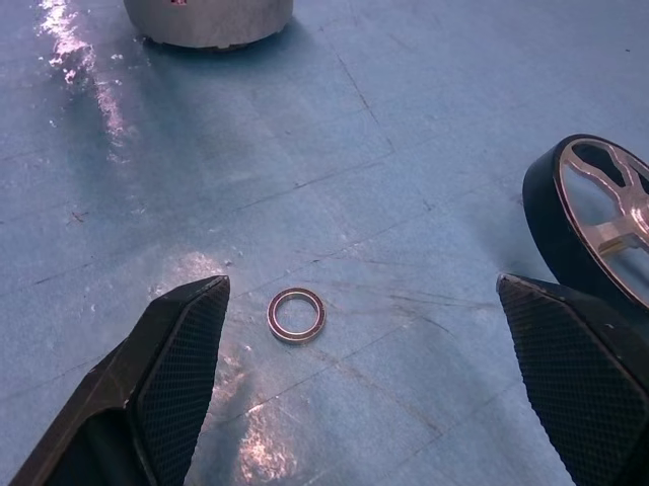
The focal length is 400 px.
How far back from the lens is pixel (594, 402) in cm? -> 6.8 cm
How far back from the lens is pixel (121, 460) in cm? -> 6.0 cm
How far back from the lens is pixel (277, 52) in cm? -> 23.0 cm
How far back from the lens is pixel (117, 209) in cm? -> 15.8 cm
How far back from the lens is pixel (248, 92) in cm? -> 20.7 cm
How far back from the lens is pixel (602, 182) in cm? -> 15.2 cm
